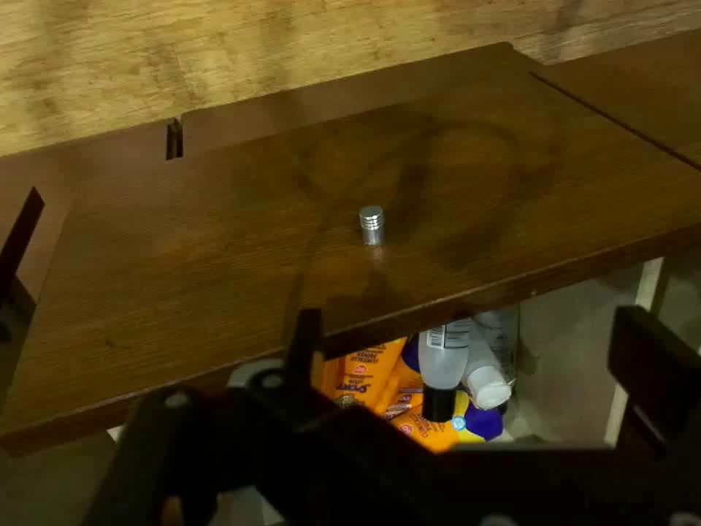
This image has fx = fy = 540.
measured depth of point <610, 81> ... 15.2 inches
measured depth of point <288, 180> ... 13.6 inches
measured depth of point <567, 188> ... 11.4 inches
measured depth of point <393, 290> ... 9.8 inches
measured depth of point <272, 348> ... 9.1 inches
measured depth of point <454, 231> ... 10.9 inches
